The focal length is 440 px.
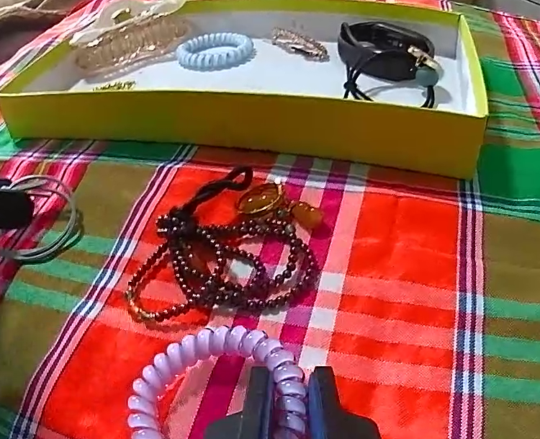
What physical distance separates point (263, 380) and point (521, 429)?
8.1 centimetres

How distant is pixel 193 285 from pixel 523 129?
7.66 inches

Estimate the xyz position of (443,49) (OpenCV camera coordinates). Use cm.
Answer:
(11.9, -12.2, 27.9)

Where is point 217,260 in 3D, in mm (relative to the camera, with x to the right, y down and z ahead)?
(-20, 15, 164)

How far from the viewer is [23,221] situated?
0.607ft

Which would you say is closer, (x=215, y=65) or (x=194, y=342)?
(x=194, y=342)

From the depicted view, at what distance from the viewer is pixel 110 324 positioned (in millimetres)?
149

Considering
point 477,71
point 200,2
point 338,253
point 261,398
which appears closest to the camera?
point 261,398

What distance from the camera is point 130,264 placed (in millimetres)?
169

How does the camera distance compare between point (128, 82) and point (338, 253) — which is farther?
point (128, 82)

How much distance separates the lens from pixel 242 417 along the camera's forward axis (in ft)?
0.30

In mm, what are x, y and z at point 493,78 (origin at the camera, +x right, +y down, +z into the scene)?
(148, -99, 262)

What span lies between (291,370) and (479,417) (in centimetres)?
6.0

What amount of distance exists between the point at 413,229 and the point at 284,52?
0.18 metres

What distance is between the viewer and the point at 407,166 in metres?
0.19

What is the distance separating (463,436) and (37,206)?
0.688 feet

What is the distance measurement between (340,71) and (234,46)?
0.09m

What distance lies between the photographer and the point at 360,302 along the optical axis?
0.15 meters

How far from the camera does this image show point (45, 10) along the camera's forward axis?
545mm

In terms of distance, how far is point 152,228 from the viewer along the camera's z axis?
18.0 centimetres

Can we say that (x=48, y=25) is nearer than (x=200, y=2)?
No

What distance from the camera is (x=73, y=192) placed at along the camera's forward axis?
20.4cm

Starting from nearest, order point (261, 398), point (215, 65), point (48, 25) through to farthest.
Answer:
point (261, 398) < point (215, 65) < point (48, 25)
